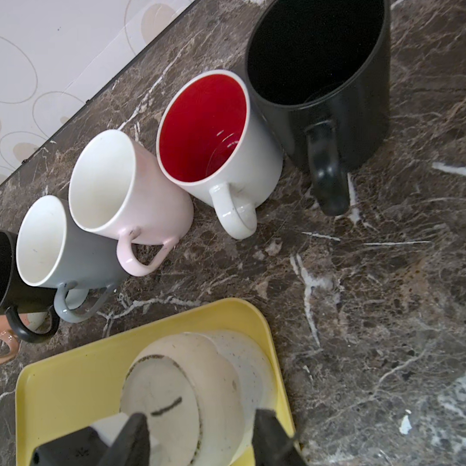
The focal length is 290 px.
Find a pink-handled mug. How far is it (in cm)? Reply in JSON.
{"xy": [128, 204], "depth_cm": 22.3}
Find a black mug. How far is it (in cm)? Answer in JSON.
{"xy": [320, 44], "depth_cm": 20.8}
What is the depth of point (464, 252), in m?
0.19
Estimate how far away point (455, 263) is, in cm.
19.1
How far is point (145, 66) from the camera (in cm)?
39.7
